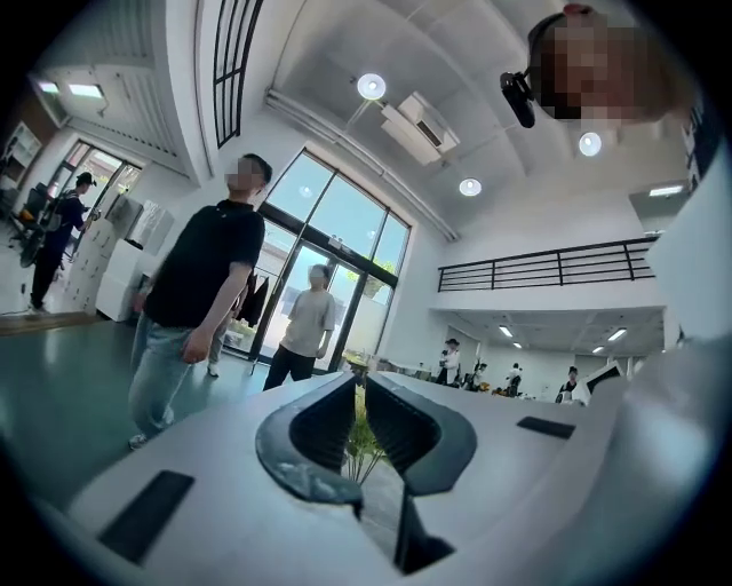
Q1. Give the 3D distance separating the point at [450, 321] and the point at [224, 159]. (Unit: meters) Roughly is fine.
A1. 7.05m

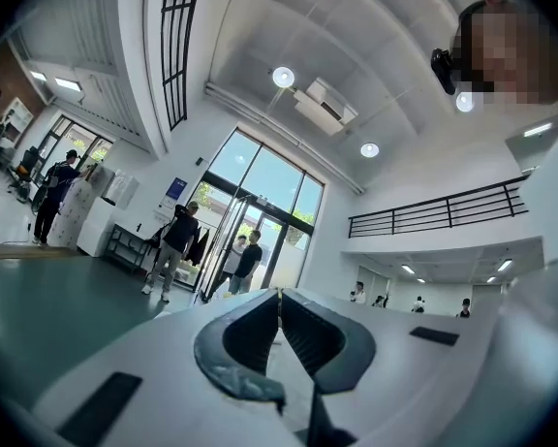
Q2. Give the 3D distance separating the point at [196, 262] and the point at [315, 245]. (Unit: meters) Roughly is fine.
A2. 3.17m

